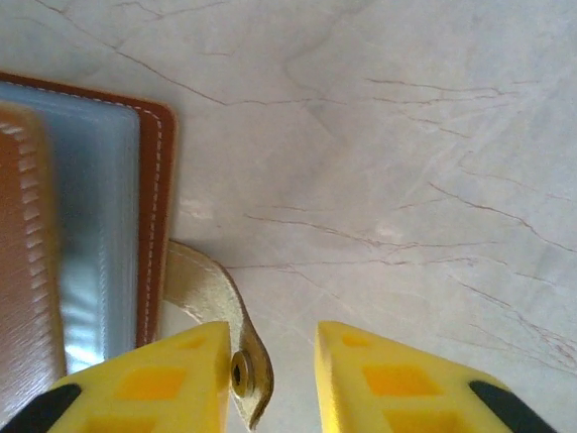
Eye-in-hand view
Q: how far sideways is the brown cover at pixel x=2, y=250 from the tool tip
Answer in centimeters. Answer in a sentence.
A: The horizontal offset in the image from the tool tip to the brown cover at pixel x=2, y=250 is 6.3 cm left.
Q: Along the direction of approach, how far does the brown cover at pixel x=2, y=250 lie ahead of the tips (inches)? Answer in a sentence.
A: Along where the gripper points, the separation between its tips and the brown cover at pixel x=2, y=250 is 0.3 in.
